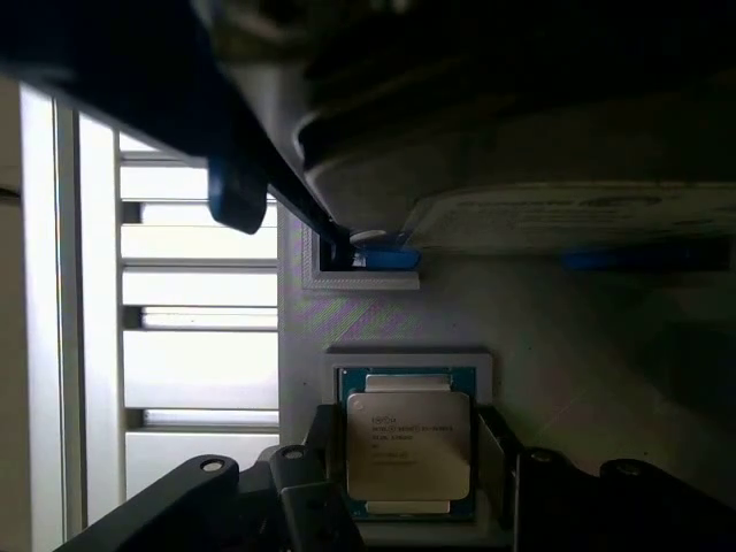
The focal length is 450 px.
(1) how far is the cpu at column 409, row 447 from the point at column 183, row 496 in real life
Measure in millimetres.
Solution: 81 millimetres.
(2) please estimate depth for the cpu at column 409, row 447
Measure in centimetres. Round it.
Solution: 15 centimetres.
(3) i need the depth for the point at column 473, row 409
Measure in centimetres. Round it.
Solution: 15 centimetres.
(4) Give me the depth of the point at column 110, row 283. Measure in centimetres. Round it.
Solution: 17 centimetres.
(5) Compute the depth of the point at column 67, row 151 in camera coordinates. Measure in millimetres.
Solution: 168 millimetres.
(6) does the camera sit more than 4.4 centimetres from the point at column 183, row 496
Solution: Yes.
